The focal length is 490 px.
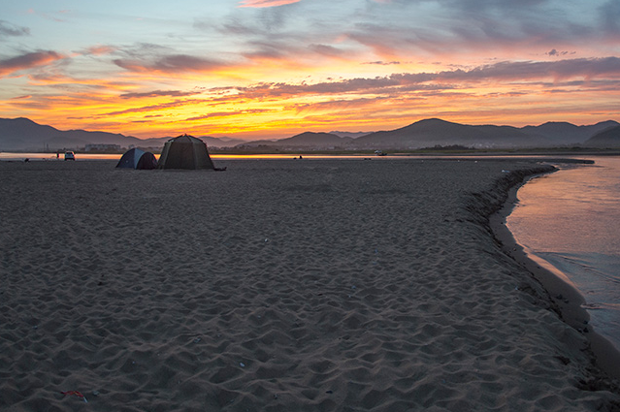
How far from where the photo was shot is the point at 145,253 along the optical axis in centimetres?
1103

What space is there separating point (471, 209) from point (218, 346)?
12.6 m

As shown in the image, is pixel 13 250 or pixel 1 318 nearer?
pixel 1 318

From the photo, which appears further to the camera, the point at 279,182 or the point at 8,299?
the point at 279,182

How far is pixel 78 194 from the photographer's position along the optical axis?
22.2 metres

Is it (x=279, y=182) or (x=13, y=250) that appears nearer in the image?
(x=13, y=250)

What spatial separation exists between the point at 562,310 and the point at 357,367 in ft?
13.7

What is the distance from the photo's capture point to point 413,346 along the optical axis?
589cm

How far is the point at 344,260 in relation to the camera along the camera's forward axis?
9.87 m

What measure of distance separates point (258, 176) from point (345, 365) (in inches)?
1078

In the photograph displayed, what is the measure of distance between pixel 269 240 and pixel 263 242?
22 centimetres

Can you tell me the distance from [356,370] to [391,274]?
11.5 ft

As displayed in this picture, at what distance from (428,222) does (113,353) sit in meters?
9.28

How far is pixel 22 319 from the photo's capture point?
24.0 feet

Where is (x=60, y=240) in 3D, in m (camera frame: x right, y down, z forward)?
(-5.49, 0.69, 12.38)

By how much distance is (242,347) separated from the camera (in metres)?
6.15

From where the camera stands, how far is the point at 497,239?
12.9 m

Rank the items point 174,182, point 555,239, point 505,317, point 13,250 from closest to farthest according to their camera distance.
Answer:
point 505,317 → point 13,250 → point 555,239 → point 174,182

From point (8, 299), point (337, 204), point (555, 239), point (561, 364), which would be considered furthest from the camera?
point (337, 204)

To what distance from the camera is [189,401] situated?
16.5 ft

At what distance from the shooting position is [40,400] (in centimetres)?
516

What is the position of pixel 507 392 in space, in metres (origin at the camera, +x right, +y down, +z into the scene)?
(1.93, 1.78, 4.71)

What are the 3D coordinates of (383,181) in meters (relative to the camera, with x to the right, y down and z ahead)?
(4.35, -1.40, 27.53)
